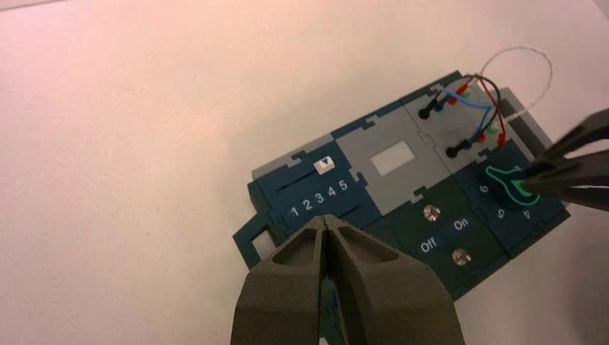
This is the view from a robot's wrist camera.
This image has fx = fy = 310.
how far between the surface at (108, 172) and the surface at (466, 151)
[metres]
0.445 m
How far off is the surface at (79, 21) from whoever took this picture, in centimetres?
45.9 cm
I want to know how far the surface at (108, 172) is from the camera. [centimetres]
39.8 cm
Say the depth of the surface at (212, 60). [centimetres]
46.3 cm
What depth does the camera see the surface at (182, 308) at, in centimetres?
36.2 cm
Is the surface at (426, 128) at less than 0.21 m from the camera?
no
